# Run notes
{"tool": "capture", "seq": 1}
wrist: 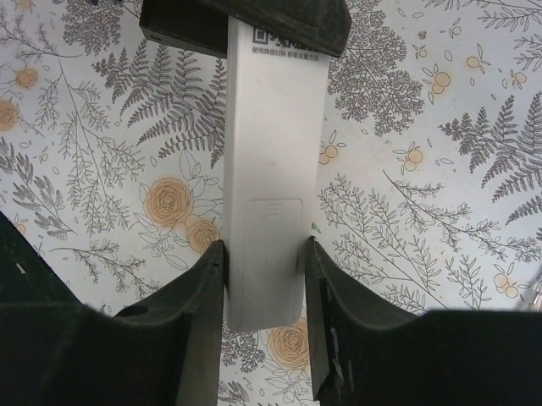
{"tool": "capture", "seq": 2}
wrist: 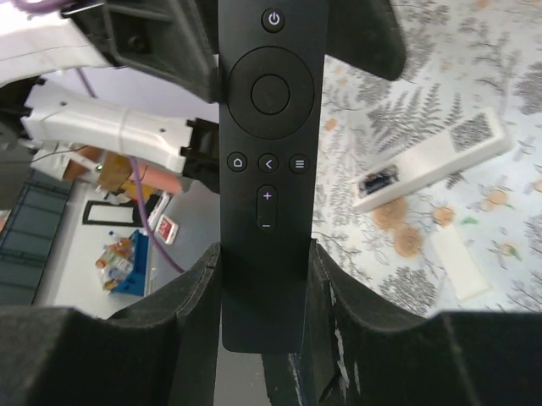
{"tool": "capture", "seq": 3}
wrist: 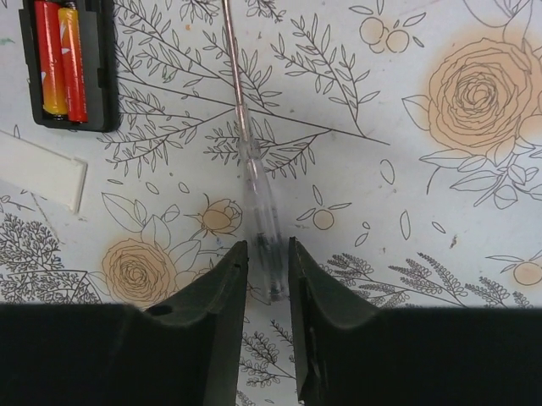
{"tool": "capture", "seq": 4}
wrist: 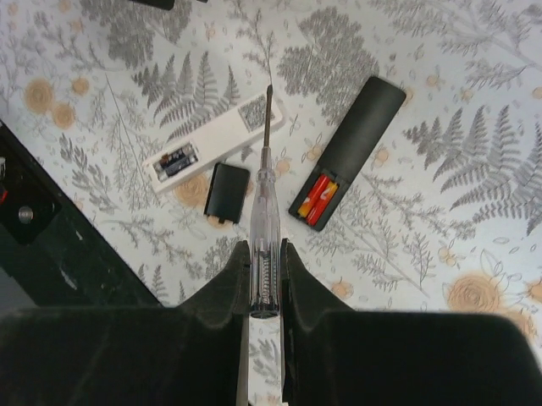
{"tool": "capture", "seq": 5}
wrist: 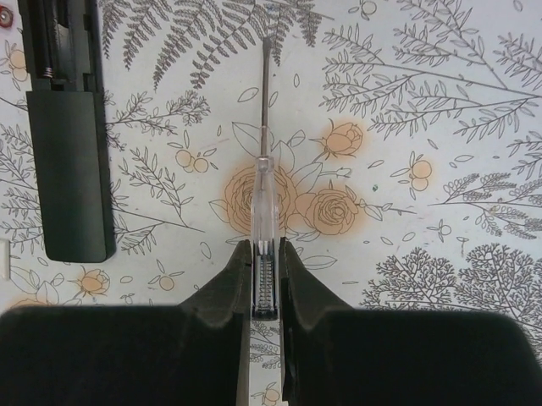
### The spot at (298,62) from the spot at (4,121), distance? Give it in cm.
17.0 cm

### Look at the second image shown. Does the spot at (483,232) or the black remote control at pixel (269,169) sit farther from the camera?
the spot at (483,232)

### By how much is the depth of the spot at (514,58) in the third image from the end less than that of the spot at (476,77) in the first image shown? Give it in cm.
11.8 cm

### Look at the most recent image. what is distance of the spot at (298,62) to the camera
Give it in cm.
17.0 cm

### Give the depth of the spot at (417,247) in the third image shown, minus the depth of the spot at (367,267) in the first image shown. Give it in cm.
-10.0 cm

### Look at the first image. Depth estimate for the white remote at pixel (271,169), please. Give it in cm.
12.6 cm

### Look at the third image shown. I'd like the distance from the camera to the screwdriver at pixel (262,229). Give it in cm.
15.2 cm

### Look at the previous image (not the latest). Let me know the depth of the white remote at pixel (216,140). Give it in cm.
31.9 cm

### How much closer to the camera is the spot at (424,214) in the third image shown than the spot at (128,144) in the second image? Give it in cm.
29.7 cm

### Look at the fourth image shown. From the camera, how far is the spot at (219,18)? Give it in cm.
33.6 cm

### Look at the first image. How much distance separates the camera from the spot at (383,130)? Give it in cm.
24.6 cm

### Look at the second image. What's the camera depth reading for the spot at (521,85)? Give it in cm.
27.1 cm

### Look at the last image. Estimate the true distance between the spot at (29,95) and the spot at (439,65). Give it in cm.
21.1 cm

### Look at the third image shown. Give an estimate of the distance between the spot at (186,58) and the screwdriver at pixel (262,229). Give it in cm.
8.0 cm

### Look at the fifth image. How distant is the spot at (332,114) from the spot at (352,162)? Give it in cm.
2.7 cm

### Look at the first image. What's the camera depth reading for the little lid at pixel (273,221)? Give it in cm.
13.3 cm

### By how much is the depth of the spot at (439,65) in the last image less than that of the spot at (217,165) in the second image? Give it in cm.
28.3 cm

